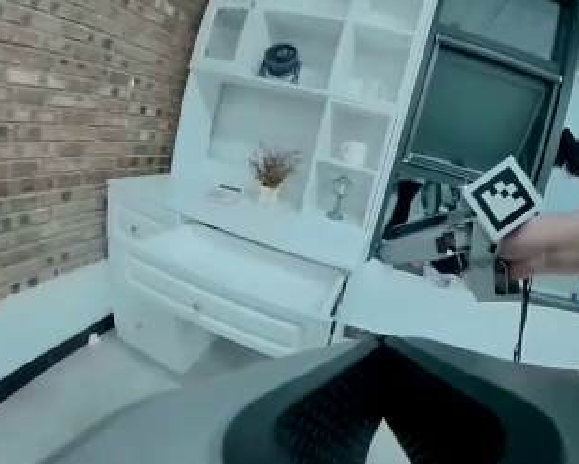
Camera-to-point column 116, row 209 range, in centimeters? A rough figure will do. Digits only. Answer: 109
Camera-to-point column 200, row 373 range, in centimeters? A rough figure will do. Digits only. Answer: 125
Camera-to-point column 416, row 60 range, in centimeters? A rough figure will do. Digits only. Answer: 88
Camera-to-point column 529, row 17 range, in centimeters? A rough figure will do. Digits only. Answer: 109
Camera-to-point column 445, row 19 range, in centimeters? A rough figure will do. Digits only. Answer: 133
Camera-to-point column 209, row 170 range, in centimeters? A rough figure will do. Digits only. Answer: 156
